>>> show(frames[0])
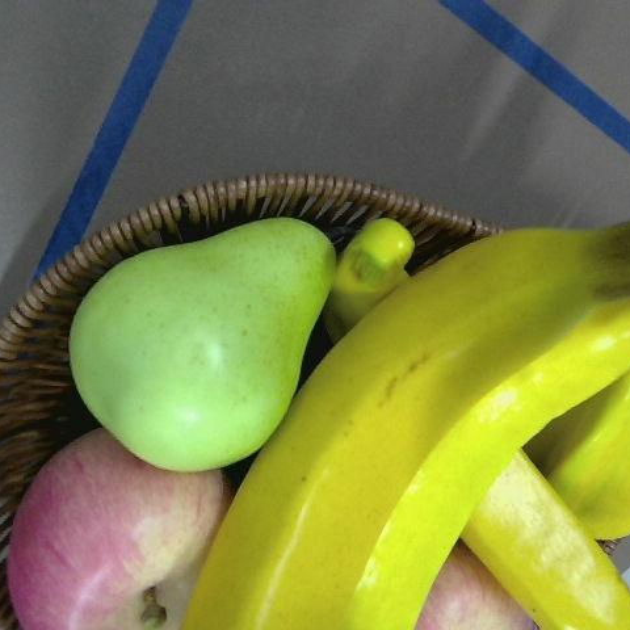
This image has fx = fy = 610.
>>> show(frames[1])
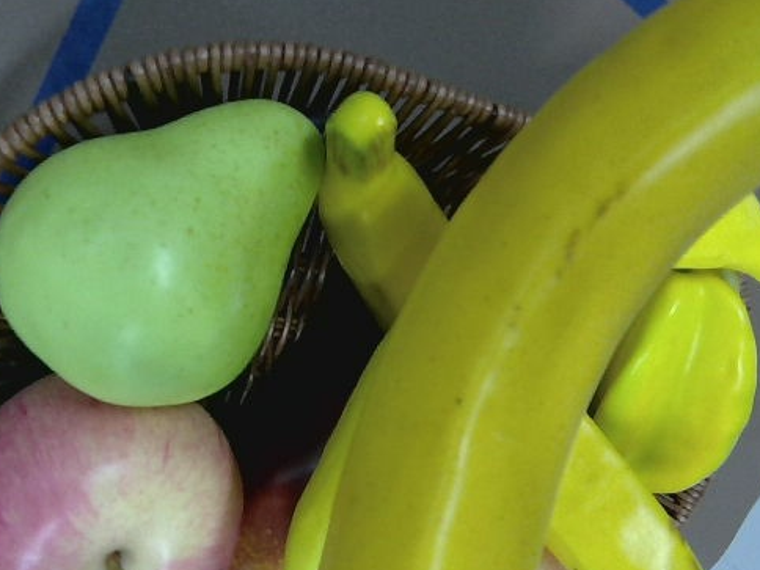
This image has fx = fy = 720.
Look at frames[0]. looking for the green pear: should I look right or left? Left.
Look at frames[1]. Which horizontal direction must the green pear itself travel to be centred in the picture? Right.
